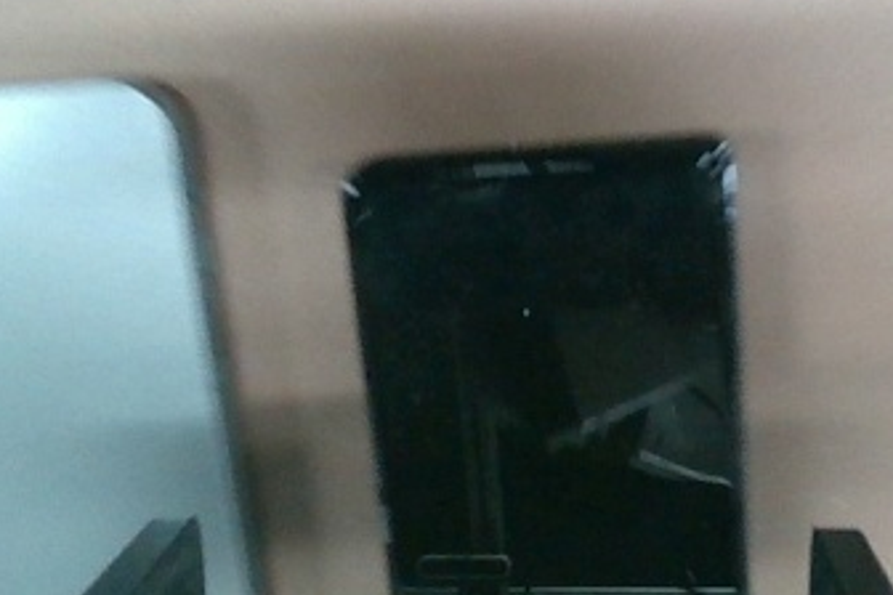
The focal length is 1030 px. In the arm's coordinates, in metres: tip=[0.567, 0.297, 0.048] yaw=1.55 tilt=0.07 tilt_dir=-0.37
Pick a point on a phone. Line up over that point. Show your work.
Phone: at (546, 439)
Going straight down, the gripper lands at: (532, 452)
Error right in the picture ≈ 0.002 m
Error up in the picture ≈ 0.003 m
Picture right, in the arm's axes = (cos(yaw), sin(yaw)) = (cos(1.55), sin(1.55)) = (0.021, 1.000)
Picture up, in the arm's axes = (-sin(yaw), cos(yaw)) = (-1.000, 0.021)
Move = error right · picture right + error up · picture up = 0.002 · (0.021, 1.000) + 0.003 · (-1.000, 0.021) = (-0.003, 0.002) m
New position = tip + move = (0.567, 0.297) + (-0.003, 0.002) = (0.564, 0.299) m
Distance to move = √((-0.003)² + 0.002²) = 0.004 m
Lined up before moving (within 0.02 m)? 0.004 < 0.02, so yes
